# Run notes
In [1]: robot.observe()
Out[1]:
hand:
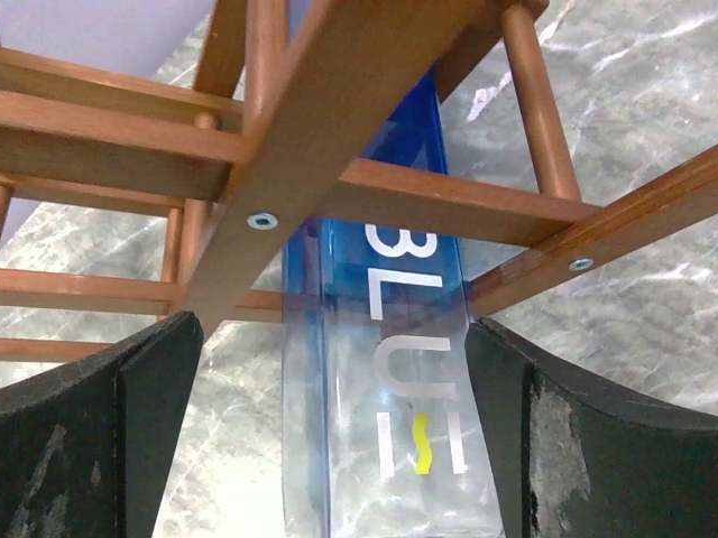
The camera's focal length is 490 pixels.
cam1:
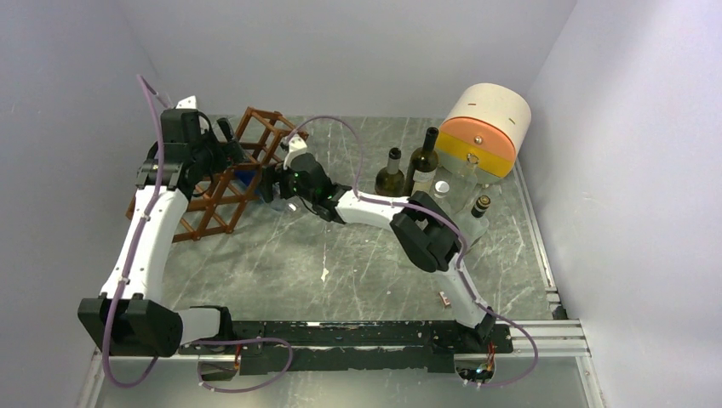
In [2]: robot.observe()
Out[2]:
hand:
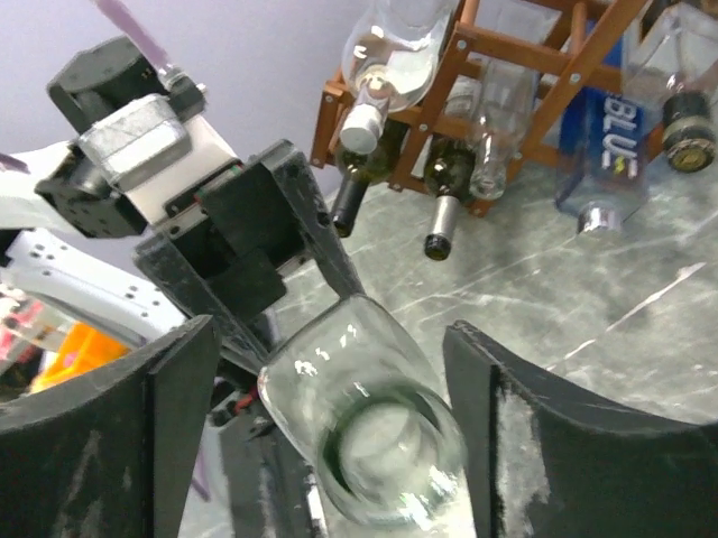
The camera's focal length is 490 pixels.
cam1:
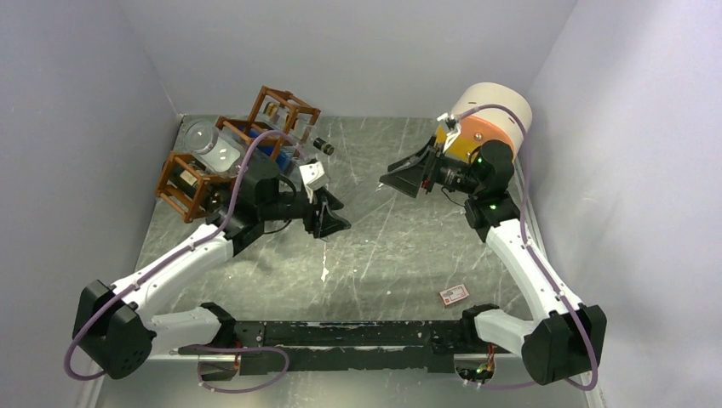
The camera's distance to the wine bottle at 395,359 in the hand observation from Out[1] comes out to 16 cm.
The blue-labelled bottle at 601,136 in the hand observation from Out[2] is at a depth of 44 cm.
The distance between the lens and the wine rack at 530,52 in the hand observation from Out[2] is 42 cm.
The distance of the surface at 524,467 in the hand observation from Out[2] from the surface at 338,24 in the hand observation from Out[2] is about 76 cm.
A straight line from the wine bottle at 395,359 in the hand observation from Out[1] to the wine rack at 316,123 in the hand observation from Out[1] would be 9 cm long.
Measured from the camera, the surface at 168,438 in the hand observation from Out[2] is 10 cm away.
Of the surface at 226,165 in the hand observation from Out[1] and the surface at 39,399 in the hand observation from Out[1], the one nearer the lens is the surface at 39,399 in the hand observation from Out[1].
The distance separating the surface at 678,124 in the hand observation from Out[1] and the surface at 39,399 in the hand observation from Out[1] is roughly 29 cm.
